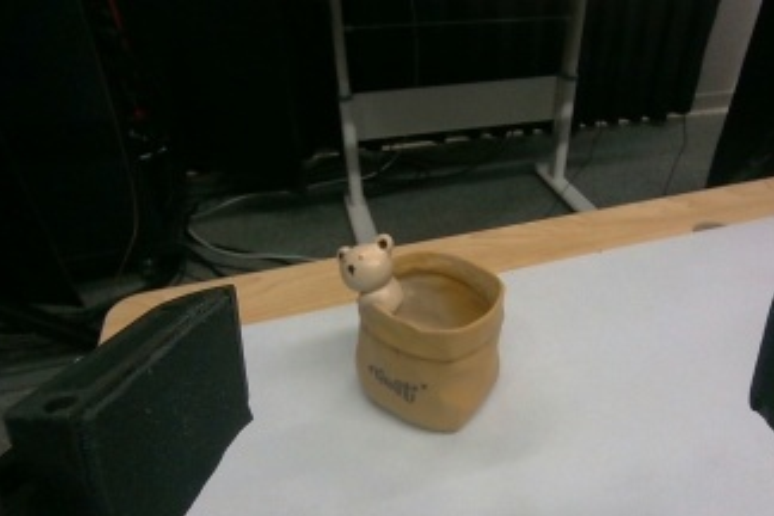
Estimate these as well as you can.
Please work out how wide the tan pouch is. In meters, please.
Answer: I'd put it at 0.074 m.
How far back from the lens is the tan pouch (meters)?
Answer: I'd say 0.255 m.
